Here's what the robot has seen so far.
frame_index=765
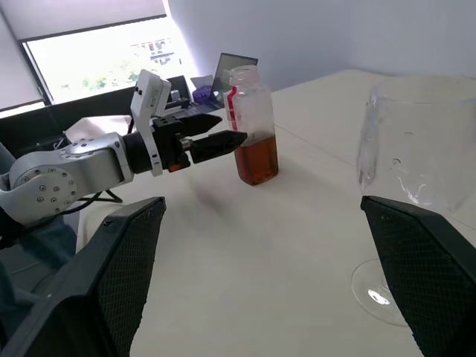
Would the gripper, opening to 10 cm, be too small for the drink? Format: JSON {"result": false}
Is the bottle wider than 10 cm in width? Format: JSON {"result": false}
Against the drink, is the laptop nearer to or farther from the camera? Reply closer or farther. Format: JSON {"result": "farther"}
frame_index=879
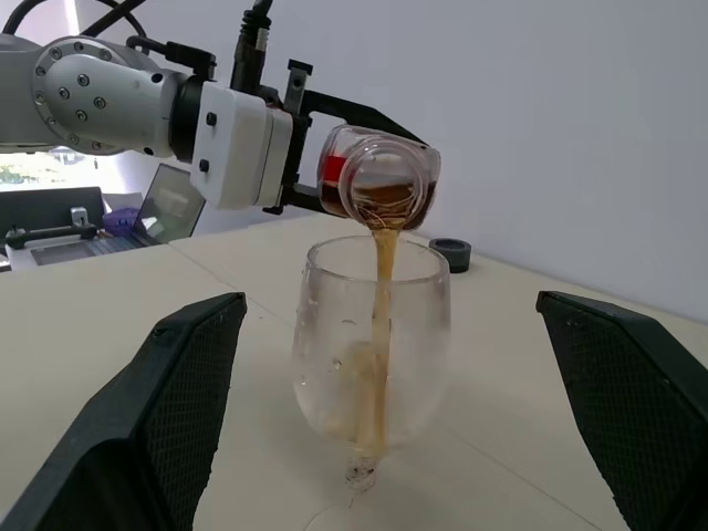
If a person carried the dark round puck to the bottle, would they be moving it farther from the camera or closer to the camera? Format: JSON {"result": "closer"}
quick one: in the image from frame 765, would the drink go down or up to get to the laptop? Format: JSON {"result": "up"}
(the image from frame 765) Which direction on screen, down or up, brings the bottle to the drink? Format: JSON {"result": "down"}
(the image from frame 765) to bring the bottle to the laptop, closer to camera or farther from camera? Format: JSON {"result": "farther"}
